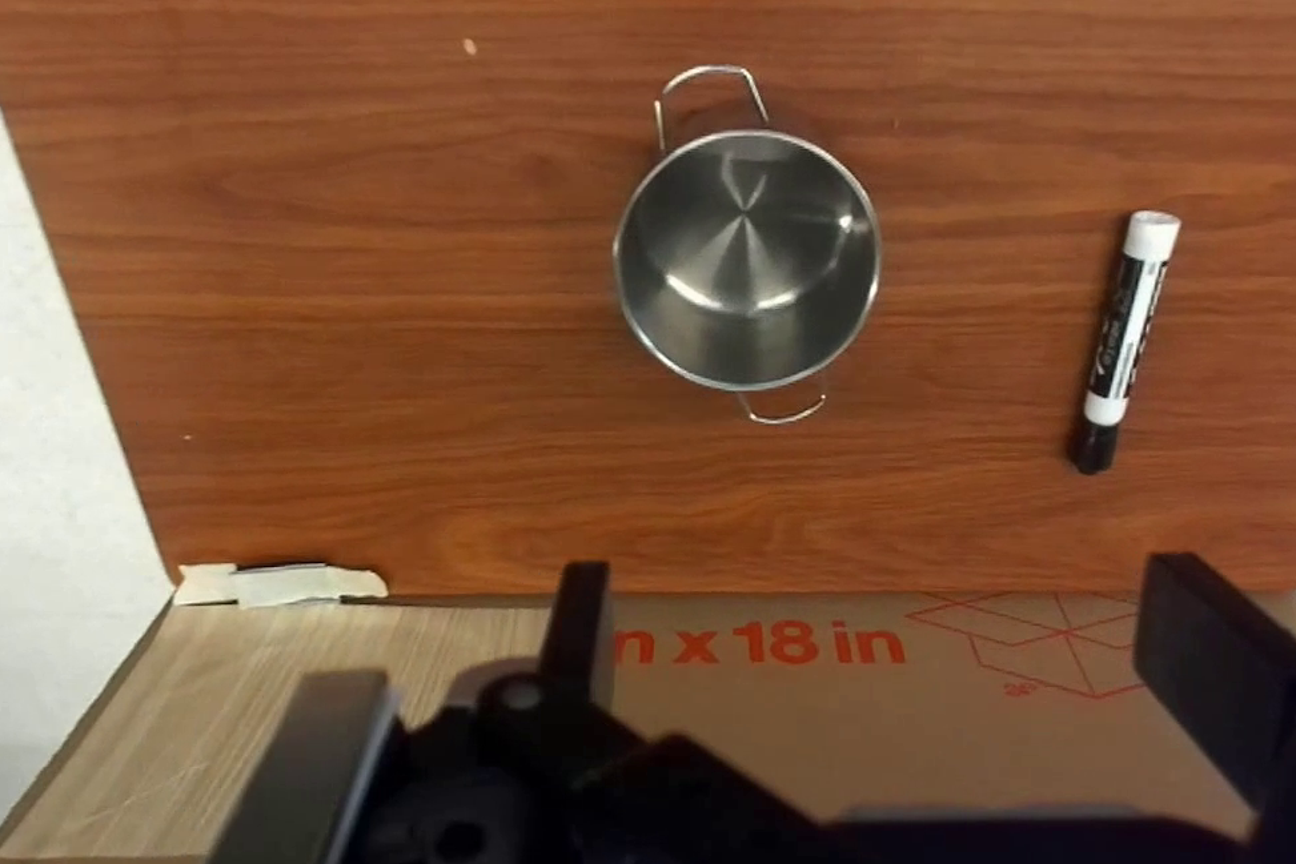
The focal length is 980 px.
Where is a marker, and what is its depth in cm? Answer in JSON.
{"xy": [1152, 230], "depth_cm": 40.1}
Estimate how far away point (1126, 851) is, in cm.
9.4
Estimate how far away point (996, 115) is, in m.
0.389
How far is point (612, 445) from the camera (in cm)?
46.3
